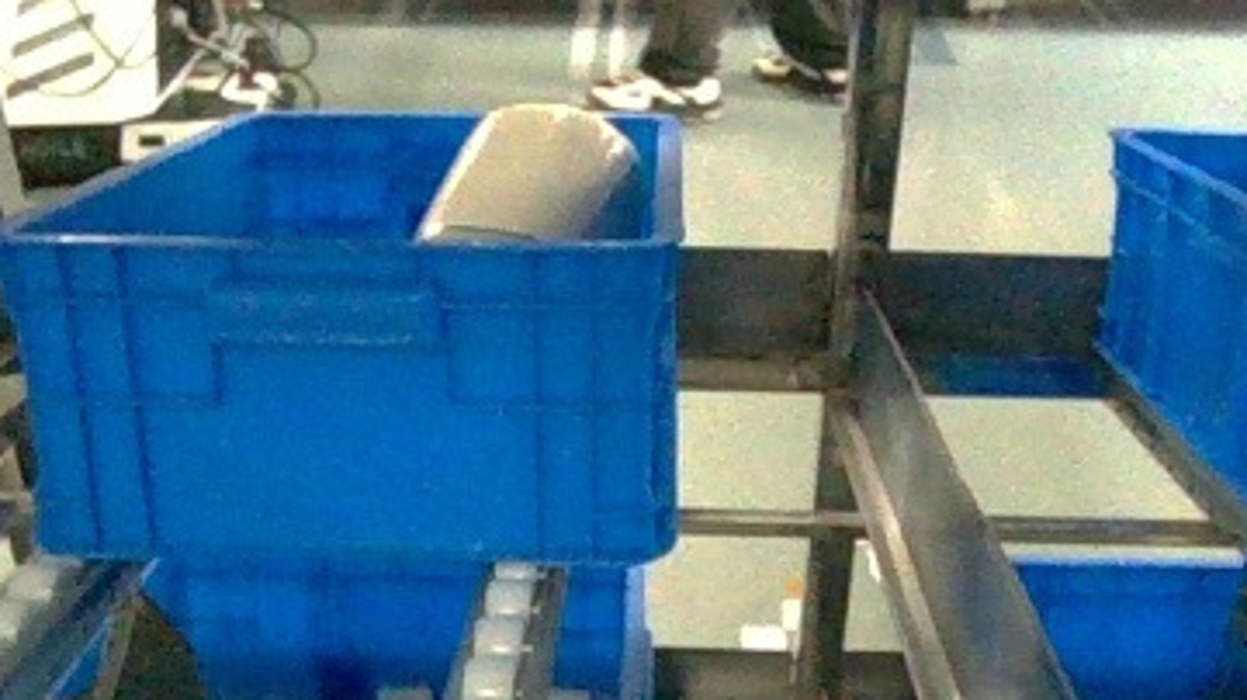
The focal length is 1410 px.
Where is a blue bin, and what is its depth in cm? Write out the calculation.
Pixel: (268, 375)
Edge pixels: (22, 339), (673, 339)
Size in the image = 673 - 22 = 651 px
Physical size ~ 30.2 cm
Distance = focal length * physical size / size in the image = 1410 * 30.2 / 651 = 65.4 cm
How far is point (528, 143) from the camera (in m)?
0.917
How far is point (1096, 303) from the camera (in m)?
1.037
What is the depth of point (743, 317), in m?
1.054
